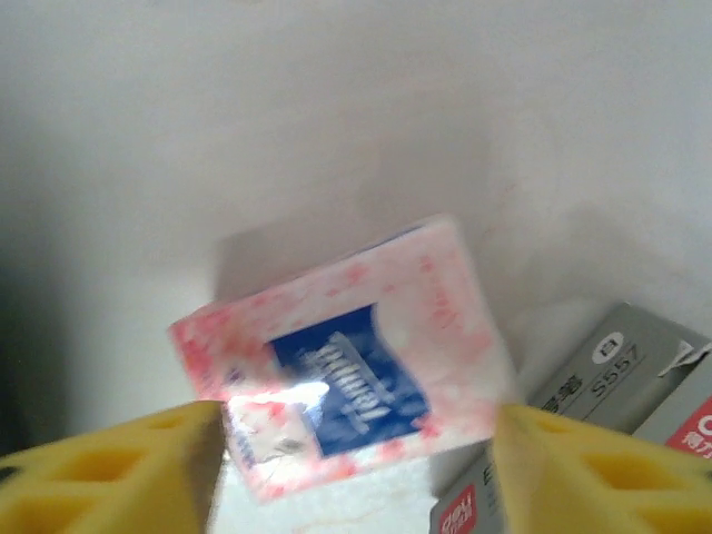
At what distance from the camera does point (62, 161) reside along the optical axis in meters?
0.131

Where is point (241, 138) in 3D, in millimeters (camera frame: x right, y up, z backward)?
(-31, 35, -121)

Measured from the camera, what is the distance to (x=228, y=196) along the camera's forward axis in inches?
4.91

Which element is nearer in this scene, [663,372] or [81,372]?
[663,372]

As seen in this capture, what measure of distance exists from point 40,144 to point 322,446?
0.122m

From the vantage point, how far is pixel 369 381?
0.099 metres

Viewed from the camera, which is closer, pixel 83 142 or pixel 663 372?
pixel 663 372

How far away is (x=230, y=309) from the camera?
10.2 centimetres

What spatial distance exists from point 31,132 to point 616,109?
0.163 metres

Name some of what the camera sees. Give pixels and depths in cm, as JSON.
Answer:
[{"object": "pink-and-white box", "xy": [345, 362], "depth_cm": 9.9}]

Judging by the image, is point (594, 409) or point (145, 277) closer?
point (594, 409)

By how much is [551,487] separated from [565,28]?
10.0 centimetres

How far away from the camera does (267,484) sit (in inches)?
4.30

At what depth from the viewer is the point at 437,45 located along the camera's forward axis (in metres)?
0.108

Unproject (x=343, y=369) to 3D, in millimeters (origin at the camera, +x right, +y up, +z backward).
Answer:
(-2, -24, -99)

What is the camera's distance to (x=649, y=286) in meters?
0.112

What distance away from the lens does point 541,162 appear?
110 mm

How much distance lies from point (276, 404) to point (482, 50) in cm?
10.0
